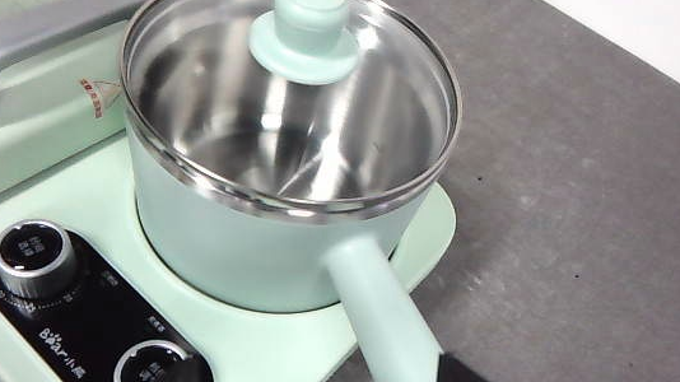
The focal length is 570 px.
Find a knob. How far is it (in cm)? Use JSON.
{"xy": [33, 255], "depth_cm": 26.3}
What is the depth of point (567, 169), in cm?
48.6
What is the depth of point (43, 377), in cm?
25.3
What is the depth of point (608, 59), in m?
0.59
